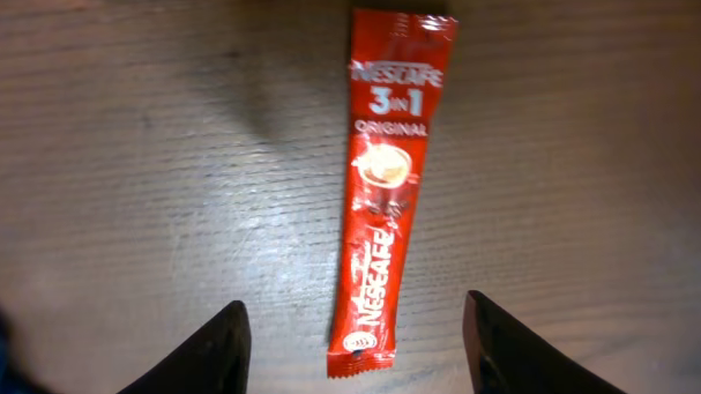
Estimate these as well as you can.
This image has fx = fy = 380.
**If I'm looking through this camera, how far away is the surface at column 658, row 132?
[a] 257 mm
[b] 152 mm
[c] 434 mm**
[b]

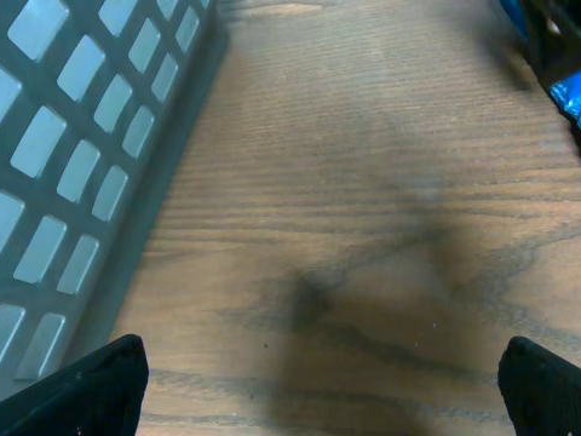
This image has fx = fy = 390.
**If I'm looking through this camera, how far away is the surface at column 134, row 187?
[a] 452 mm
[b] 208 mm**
[b]

